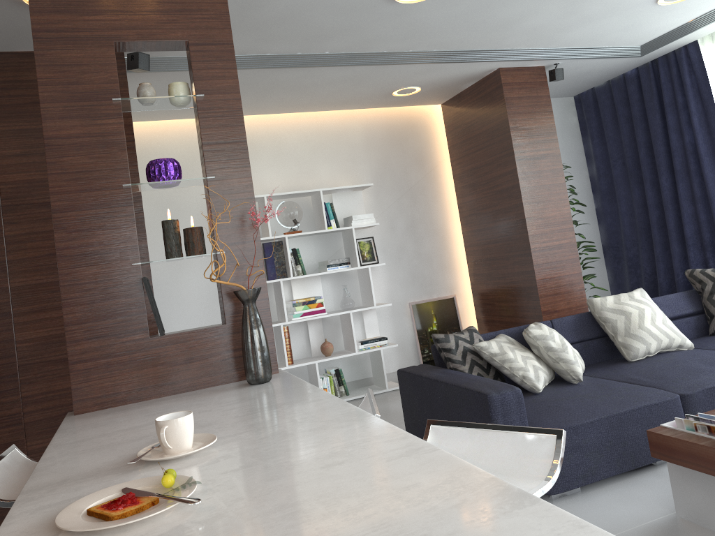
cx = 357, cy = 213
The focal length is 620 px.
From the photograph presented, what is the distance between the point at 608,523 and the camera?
2.38 m

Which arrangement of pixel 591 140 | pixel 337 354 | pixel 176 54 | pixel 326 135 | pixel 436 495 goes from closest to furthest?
pixel 436 495 < pixel 176 54 < pixel 337 354 < pixel 326 135 < pixel 591 140

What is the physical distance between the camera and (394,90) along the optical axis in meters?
5.30

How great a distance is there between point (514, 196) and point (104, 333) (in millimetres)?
3681

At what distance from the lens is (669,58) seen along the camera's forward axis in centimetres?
545

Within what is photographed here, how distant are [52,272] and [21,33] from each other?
49.1 inches

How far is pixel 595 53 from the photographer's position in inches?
200

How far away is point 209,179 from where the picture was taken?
2388mm

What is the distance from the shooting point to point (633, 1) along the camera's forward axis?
402 cm

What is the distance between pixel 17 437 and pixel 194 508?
8.57 feet

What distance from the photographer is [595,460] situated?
2705 millimetres

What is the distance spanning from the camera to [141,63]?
3515 mm

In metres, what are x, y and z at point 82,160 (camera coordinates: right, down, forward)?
(-1.00, -0.19, 2.24)

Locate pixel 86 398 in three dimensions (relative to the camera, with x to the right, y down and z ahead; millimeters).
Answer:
(-945, 648, 2149)

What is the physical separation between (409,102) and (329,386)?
2.67m

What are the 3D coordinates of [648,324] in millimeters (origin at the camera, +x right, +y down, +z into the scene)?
(1754, 671, 3721)

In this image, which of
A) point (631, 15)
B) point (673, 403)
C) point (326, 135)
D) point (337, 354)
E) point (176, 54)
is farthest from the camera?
point (326, 135)

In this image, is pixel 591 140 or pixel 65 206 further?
pixel 591 140

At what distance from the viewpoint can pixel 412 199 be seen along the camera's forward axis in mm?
5955

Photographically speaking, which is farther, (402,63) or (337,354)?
(337,354)

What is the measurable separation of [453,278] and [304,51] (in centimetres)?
288

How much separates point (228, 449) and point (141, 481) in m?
0.24

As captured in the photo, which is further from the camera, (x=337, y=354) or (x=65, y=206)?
(x=337, y=354)
